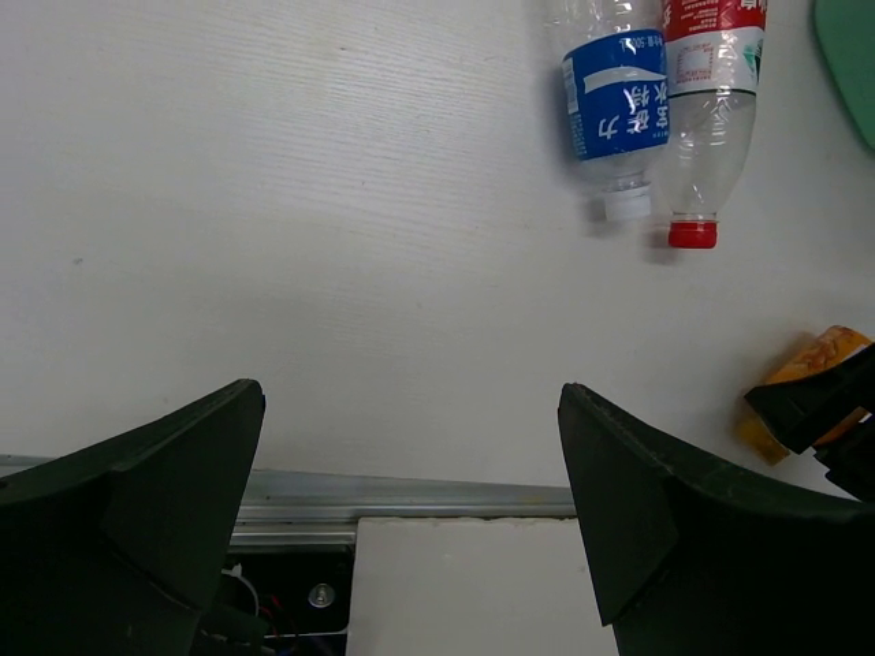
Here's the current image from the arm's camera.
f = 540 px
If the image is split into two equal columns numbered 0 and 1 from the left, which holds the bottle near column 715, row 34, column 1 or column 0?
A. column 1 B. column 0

A. column 1

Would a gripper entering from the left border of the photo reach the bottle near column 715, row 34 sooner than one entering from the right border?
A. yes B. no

B. no

